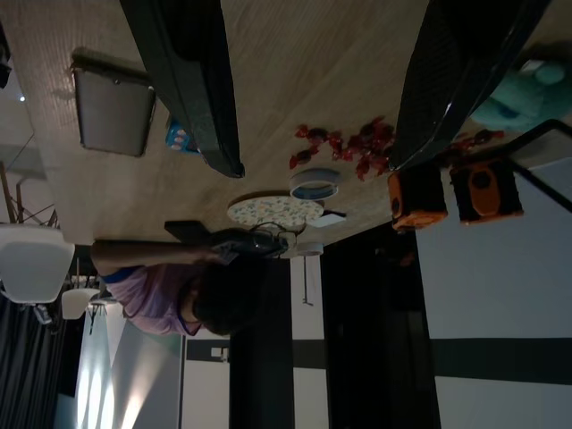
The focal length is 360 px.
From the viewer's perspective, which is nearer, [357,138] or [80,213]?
[357,138]

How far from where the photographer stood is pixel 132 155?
1.510 ft

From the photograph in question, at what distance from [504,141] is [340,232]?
0.474 meters

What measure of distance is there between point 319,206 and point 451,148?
0.894 ft

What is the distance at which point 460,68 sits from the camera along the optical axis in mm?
70

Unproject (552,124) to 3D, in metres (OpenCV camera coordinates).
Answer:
(0.274, -0.096, 0.365)

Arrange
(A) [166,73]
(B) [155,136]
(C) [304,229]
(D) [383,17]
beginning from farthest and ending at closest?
(C) [304,229]
(B) [155,136]
(D) [383,17]
(A) [166,73]

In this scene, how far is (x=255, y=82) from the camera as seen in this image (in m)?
0.351

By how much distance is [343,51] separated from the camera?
317 millimetres

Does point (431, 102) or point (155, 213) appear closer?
point (431, 102)

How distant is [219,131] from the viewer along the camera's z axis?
0.269 ft

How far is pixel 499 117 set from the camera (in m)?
0.361

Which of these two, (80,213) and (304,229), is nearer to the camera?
(80,213)

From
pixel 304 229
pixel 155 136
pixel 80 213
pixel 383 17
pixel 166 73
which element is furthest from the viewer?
pixel 304 229

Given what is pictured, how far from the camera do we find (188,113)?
75 millimetres

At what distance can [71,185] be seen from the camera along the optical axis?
1.839 feet

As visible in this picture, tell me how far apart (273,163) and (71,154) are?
0.888ft

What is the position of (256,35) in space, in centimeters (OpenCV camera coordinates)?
(-2.6, -15.1, 29.4)

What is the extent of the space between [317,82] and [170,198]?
38.1 centimetres

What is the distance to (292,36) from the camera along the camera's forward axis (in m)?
0.297

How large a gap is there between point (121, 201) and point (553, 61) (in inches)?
25.14

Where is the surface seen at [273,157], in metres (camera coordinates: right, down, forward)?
(-0.019, -0.085, 0.506)

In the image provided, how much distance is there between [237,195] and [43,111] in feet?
1.063
